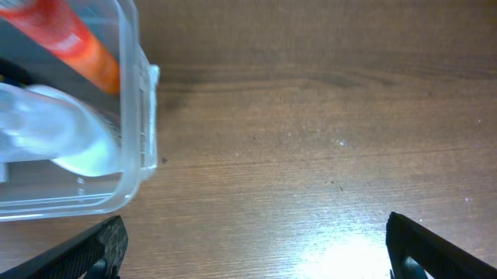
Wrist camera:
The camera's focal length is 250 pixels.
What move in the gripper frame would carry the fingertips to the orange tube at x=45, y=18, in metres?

left 0.101 metres / up 0.074 metres / forward 0.066 metres

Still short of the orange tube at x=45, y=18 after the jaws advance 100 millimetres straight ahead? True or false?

false

